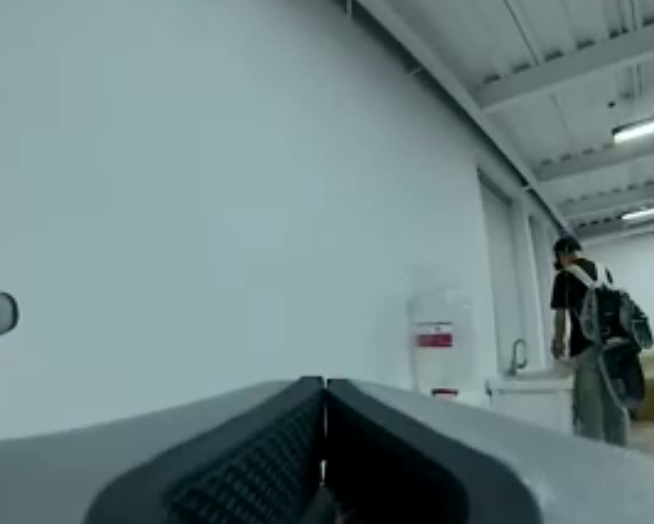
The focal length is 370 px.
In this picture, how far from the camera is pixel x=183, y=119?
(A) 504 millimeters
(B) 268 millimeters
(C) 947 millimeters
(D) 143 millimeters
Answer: (C)
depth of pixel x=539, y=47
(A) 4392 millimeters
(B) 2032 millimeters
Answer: (B)
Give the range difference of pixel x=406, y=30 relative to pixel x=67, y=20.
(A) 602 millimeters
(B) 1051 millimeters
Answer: (B)
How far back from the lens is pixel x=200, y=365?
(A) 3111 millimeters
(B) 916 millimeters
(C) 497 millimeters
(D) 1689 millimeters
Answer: (B)
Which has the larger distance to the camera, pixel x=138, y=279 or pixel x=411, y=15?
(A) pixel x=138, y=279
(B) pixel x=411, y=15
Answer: (B)
